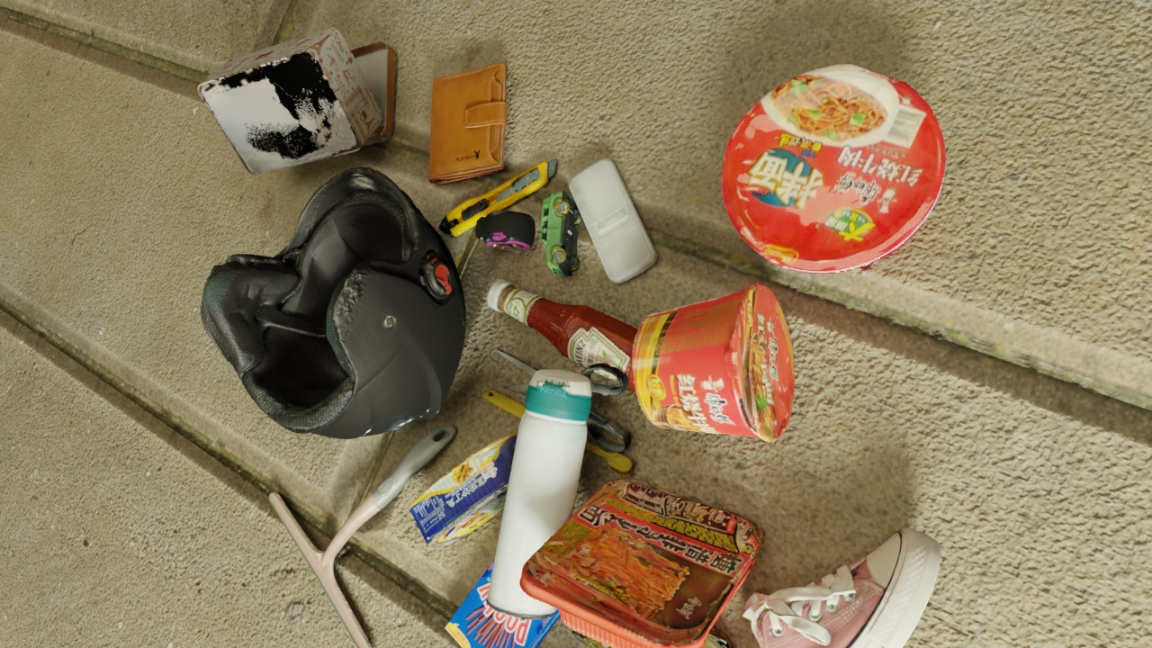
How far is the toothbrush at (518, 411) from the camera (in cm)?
85.0
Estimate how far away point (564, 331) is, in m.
0.811
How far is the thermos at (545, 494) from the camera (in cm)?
77.5
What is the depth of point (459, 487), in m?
0.820
